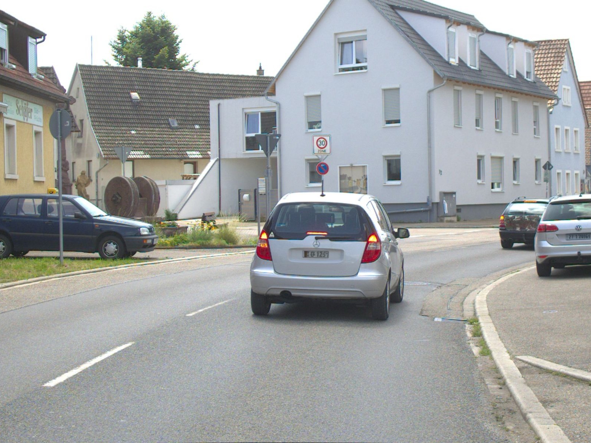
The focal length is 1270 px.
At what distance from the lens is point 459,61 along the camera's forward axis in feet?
190

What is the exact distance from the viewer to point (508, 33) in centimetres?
6510

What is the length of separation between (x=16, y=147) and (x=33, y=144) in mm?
2047

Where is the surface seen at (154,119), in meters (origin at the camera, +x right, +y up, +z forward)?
(-8.85, 6.35, 79.48)

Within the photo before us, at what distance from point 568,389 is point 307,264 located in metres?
5.35

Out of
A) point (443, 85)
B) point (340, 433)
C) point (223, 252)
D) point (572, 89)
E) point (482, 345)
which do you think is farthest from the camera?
point (572, 89)

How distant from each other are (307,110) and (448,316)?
145ft

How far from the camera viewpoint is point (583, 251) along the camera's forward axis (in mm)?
22101

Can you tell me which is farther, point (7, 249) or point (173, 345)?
point (7, 249)

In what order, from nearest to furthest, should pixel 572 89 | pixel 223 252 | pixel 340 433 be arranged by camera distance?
pixel 340 433 → pixel 223 252 → pixel 572 89

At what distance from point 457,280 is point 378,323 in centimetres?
744

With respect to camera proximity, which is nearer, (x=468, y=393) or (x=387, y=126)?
(x=468, y=393)

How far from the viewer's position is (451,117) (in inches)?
2227

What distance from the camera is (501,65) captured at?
209 ft

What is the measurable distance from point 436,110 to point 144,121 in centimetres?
2746

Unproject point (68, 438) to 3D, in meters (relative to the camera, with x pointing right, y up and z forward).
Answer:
(-1.43, -1.36, 7.99)

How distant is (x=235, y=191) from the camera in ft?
233

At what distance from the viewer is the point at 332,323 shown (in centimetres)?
1533

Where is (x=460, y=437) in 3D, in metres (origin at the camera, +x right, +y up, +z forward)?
(1.08, -1.41, 8.33)

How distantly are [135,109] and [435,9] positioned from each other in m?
26.6

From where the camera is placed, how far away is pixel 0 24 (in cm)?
3856

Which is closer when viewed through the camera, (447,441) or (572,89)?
(447,441)

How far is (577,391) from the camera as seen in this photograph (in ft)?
33.2
